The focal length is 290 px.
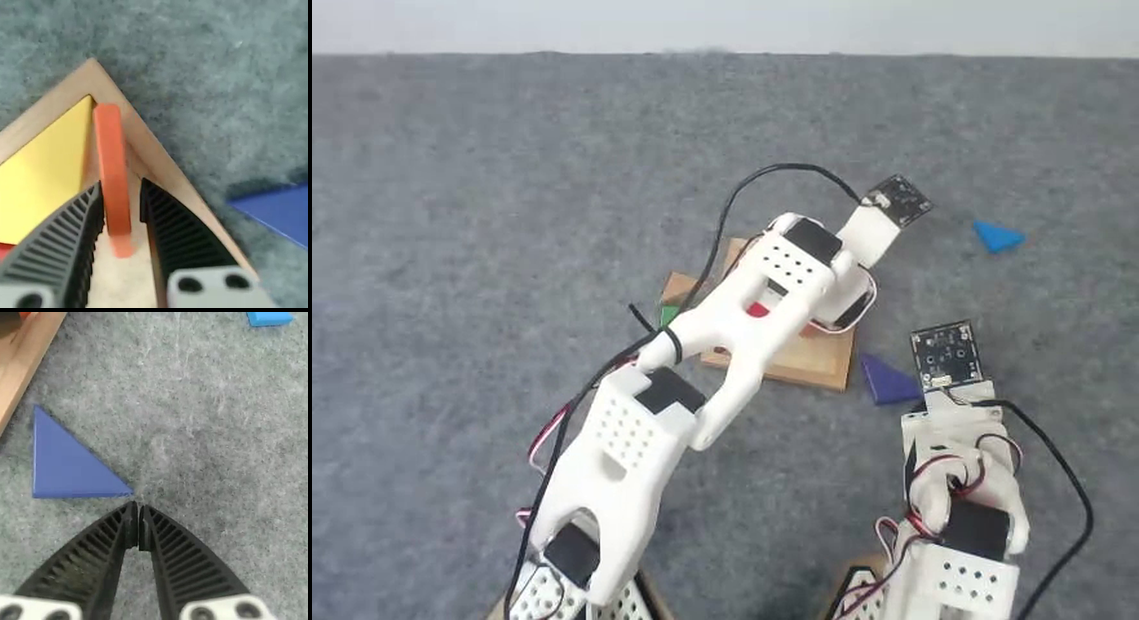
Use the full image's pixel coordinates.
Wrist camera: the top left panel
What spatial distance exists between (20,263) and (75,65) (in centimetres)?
7.2

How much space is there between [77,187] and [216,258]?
0.199 feet

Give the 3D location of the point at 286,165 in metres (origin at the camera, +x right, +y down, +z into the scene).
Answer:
(0.054, 0.005, 0.125)

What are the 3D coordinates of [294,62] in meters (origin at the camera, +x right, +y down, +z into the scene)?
(0.053, -0.035, 0.115)

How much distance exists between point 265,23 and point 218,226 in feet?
0.267

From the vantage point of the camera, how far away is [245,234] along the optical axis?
0.131 meters

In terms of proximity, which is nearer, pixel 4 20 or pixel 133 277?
pixel 4 20

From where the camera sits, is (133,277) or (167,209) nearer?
(167,209)

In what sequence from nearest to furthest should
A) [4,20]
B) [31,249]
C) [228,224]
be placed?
[31,249]
[4,20]
[228,224]

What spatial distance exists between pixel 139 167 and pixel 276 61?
0.217 ft

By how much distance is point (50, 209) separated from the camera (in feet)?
0.391

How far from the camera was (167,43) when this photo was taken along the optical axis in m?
0.111

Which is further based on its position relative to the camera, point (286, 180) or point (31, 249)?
point (286, 180)

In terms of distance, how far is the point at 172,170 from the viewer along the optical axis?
118 mm

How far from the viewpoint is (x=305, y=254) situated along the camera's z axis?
5.27 inches

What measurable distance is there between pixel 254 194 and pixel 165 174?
0.122 ft

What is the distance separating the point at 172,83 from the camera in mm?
115

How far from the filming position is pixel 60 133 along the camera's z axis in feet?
0.360

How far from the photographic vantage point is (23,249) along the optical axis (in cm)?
8.3

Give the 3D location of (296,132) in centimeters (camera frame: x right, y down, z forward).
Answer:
(5.6, -0.9, 12.2)

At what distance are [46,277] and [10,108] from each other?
70 millimetres

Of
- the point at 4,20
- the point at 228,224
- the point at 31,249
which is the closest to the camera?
the point at 31,249

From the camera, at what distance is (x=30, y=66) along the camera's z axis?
4.32 inches
